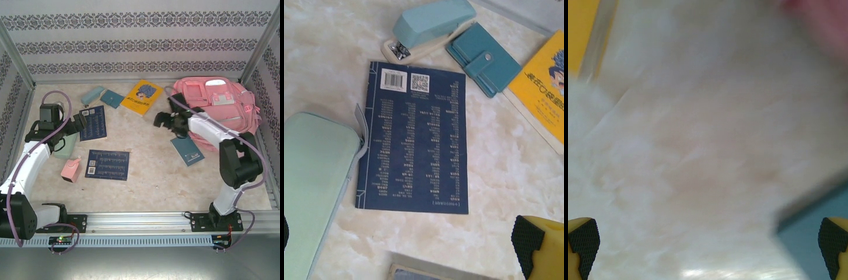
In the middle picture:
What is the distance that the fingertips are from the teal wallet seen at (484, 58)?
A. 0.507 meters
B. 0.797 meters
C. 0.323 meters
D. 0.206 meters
C. 0.323 meters
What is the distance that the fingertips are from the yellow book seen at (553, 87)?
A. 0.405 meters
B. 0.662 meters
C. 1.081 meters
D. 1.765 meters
A. 0.405 meters
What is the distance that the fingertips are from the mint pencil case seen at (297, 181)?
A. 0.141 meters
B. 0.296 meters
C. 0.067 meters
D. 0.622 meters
A. 0.141 meters
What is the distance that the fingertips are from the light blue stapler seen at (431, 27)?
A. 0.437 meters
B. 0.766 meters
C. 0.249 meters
C. 0.249 meters
